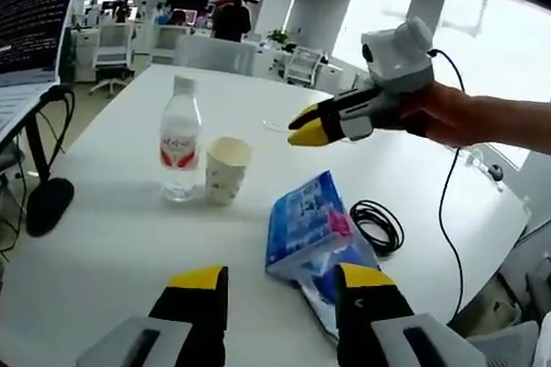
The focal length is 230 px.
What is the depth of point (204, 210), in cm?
30.4
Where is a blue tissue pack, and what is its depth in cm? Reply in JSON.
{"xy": [309, 227], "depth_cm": 25.5}
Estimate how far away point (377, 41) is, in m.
0.190
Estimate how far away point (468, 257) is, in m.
0.356
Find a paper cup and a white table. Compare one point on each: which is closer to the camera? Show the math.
Paper cup: pixel (228, 169), depth ≈ 28.4 cm
White table: pixel (123, 244), depth ≈ 21.3 cm
Compare the depths: 21.3 < 28.4
Closer: white table
